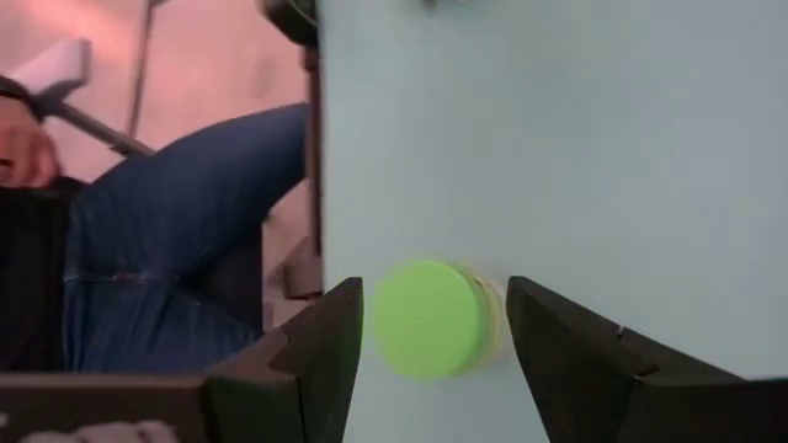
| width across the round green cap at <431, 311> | 4.3cm |
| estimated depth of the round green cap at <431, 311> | 14.3cm |
